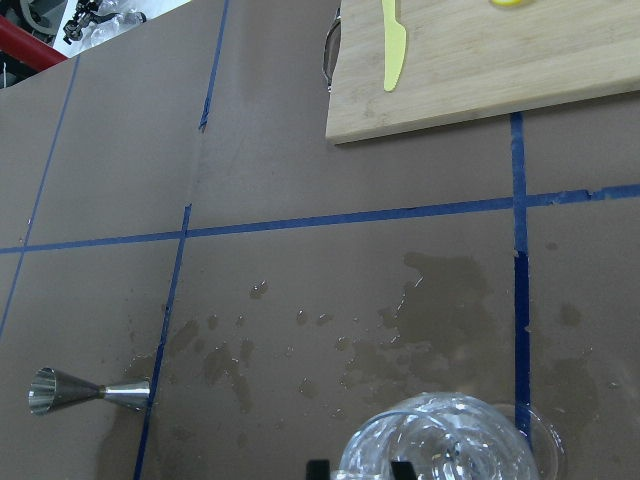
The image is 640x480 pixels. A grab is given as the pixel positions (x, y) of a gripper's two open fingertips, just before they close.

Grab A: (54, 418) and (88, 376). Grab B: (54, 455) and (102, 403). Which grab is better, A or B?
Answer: A

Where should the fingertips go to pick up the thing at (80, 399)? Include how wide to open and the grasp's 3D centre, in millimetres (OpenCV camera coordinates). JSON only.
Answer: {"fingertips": [[63, 426], [74, 359]], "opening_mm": 66, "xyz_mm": [-263, 160, 481]}

